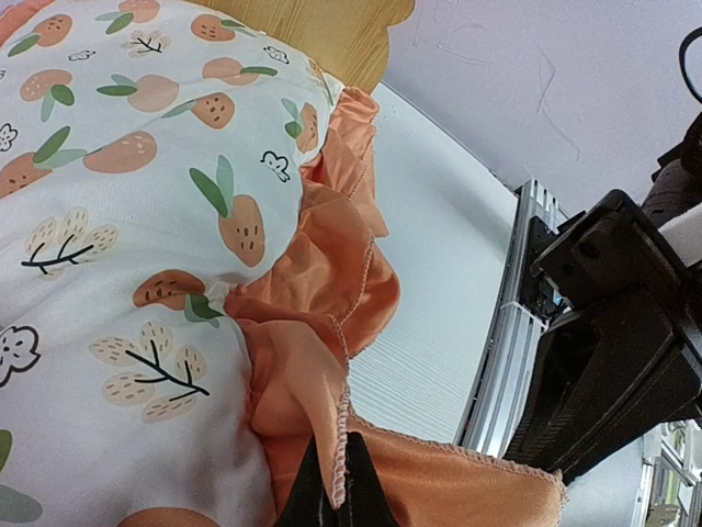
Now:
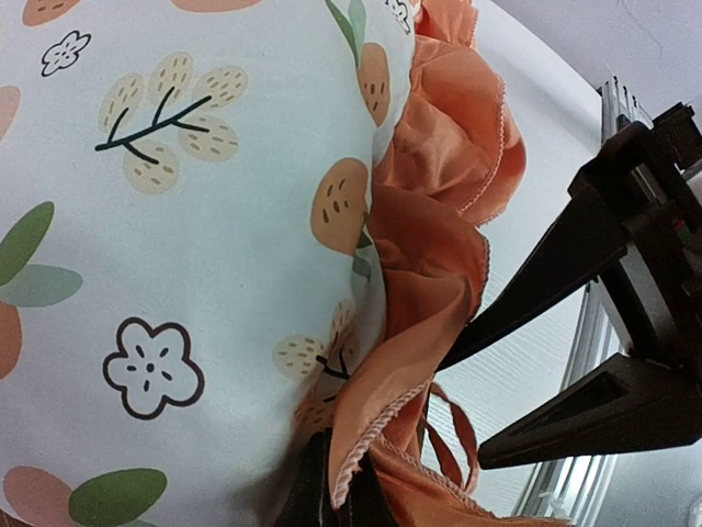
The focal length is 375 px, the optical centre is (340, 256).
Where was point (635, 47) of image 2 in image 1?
[554, 151]
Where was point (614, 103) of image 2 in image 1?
[530, 204]
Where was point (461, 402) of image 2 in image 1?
hidden
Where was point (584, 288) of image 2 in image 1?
[472, 388]
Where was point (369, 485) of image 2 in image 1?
on the gripper
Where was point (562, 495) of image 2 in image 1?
out of view
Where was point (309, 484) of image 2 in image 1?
on the gripper
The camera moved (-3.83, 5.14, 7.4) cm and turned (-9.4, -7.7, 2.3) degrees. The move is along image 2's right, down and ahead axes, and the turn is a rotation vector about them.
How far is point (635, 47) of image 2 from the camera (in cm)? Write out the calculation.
In image 1: (554, 151)
Lens distortion: too large to triangulate
Depth ~ 42.6 cm
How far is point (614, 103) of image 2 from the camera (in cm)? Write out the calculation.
In image 1: (530, 204)
Lens distortion: too large to triangulate
Depth ~ 48.4 cm
